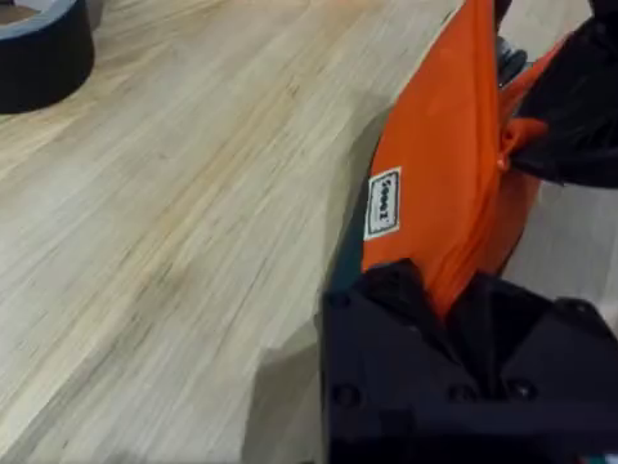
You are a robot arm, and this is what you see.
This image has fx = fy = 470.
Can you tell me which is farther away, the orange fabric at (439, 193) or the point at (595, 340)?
the orange fabric at (439, 193)
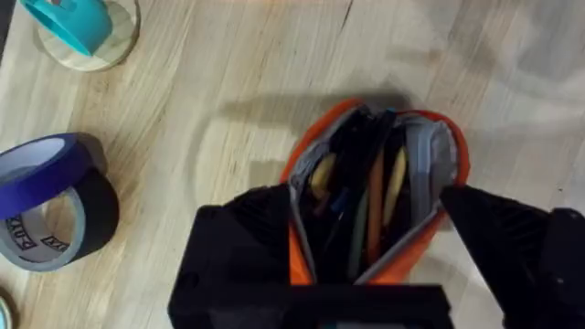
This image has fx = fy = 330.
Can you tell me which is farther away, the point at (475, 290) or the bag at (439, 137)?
the point at (475, 290)
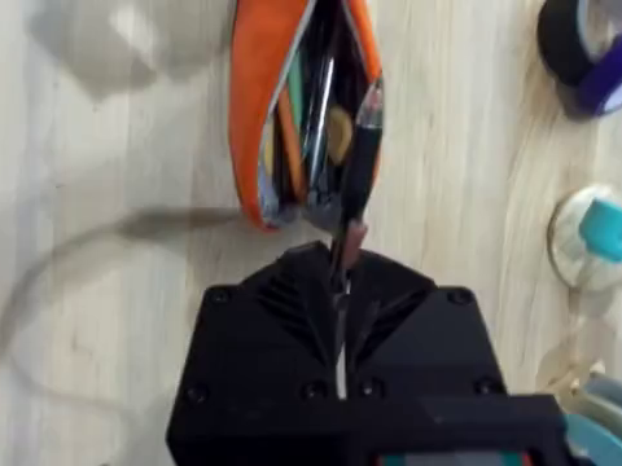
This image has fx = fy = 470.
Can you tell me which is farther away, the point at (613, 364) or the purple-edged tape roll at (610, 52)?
the point at (613, 364)
